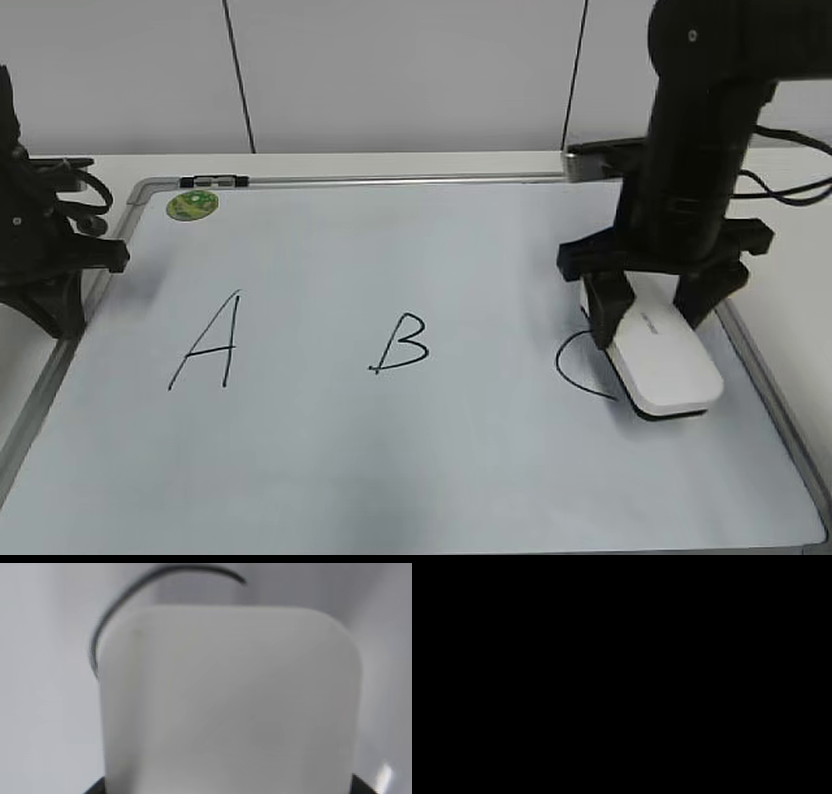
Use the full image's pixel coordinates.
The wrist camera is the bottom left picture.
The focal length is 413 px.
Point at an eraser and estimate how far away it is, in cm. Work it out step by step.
Location: (229, 765)
Opposite edges: (105, 769), (351, 769)
Apparent size = 351 − 105 = 246 px
Actual size ≈ 5.9 cm
Distance from the camera = focal length × actual size ÷ apparent size = 413 × 5.9 ÷ 246 = 9.9 cm
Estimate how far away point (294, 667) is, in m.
0.091
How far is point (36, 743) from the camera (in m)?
0.195
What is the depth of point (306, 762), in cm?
9.8
